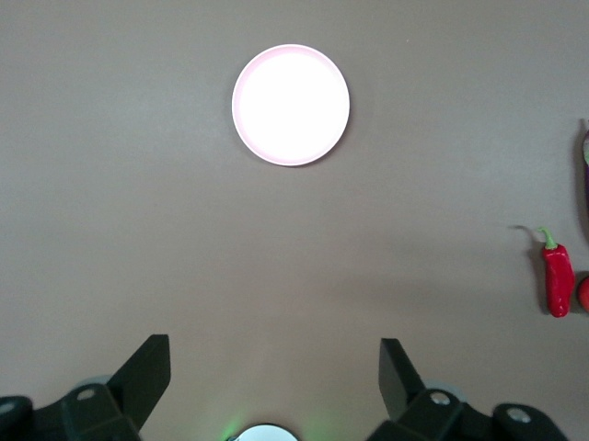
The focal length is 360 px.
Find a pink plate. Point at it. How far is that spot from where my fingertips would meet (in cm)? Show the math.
Where the fingertips would meet: pixel (274, 359), depth ≈ 16.4 cm
Pink plate: pixel (292, 105), depth ≈ 61.3 cm
Forward = object depth - fingertip depth = 61.3 - 16.4 = 44.9 cm
Right of the fingertips ≈ 0.1 cm
Down from the fingertips ≈ -26.8 cm
Total distance = √(forward² + right² + down²) = √(44.9² + 0.1² + (-26.8)²) = 52.3 cm
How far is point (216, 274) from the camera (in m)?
0.671
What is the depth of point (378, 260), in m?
0.650
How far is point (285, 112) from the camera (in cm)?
61.5
